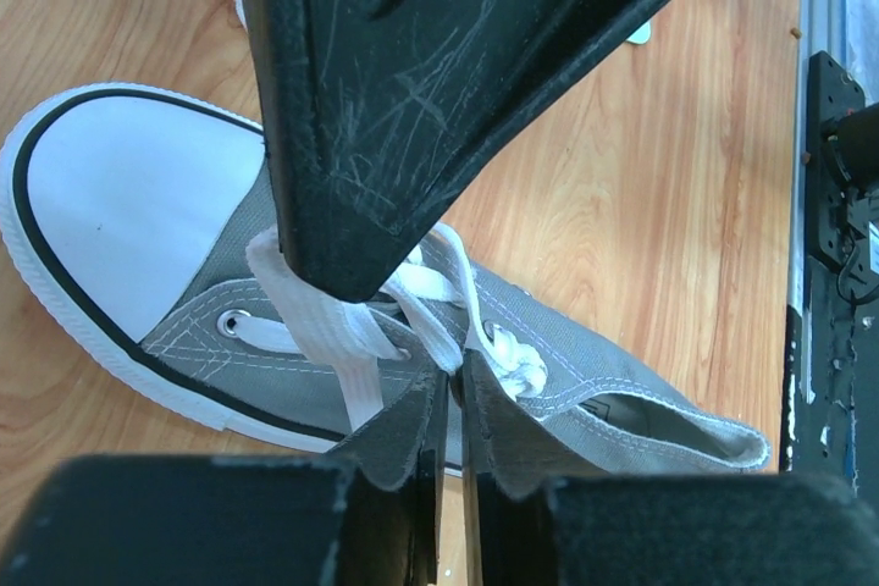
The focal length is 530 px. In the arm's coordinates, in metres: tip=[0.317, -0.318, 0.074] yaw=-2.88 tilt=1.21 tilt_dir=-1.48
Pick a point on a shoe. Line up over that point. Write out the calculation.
Shoe: pixel (136, 204)
Going straight down, the gripper lands at: (382, 383)
Offset right in the image ≈ -0.085 m
Offset up in the image ≈ 0.037 m
Image right, in the arm's axes = (cos(yaw), sin(yaw)) = (cos(-2.88), sin(-2.88)) = (-0.966, -0.259)
Image up, in the arm's axes = (-sin(yaw), cos(yaw)) = (0.259, -0.966)
Move = offset right · image right + offset up · image up = -0.085 · (-0.966, -0.259) + 0.037 · (0.259, -0.966) = (0.092, -0.014) m
Target = tip + move = (0.317, -0.318) + (0.092, -0.014) = (0.409, -0.332) m
Distance to move = √(0.092² + (-0.014)²) = 0.093 m
Lined up before moving (within 0.02 m)? 0.093 ≥ 0.02, so no
